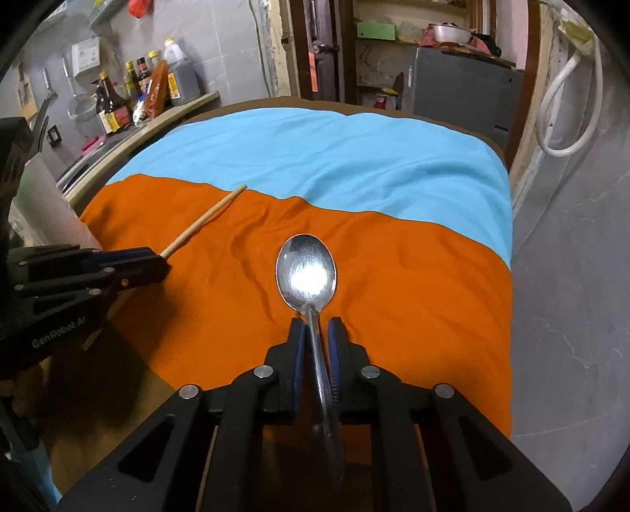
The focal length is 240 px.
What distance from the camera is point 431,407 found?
2.41 inches

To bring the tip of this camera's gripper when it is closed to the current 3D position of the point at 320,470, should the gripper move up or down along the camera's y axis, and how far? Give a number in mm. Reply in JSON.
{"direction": "down", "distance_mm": 52}

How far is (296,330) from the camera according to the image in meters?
0.11

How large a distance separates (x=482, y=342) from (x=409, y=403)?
0.245ft

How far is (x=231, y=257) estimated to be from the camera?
152 millimetres

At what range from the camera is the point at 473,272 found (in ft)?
0.44

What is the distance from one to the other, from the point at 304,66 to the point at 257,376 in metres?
0.80

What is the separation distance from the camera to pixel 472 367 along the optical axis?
0.321ft

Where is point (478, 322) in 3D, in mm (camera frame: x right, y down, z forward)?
(96, 34, 112)

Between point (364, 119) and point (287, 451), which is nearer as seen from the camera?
point (287, 451)

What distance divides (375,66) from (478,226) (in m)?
1.79

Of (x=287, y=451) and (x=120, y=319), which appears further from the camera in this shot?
(x=120, y=319)

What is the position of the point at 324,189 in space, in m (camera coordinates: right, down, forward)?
(0.009, -0.057, 0.183)

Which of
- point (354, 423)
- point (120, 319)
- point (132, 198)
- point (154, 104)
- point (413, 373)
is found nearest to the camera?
point (354, 423)

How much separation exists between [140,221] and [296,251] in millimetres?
164

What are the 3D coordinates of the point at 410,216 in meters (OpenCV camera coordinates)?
(0.070, -0.033, 0.163)

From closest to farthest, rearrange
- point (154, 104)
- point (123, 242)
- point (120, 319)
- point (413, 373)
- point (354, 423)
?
1. point (354, 423)
2. point (413, 373)
3. point (120, 319)
4. point (123, 242)
5. point (154, 104)

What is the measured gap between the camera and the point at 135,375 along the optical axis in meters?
0.10

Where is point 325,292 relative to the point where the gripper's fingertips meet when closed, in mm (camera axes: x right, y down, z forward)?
(6, -20, 5)

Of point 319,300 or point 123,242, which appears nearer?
point 319,300

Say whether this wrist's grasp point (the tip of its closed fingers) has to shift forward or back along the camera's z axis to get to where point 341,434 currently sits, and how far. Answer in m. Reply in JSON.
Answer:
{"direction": "back", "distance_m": 0.044}

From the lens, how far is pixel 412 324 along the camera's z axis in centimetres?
11.7

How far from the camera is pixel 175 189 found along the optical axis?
20.8cm

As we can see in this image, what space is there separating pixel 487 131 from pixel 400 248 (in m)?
0.98

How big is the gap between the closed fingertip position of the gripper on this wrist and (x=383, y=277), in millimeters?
49

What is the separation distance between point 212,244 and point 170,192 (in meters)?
0.10

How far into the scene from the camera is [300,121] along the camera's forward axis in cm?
23.9
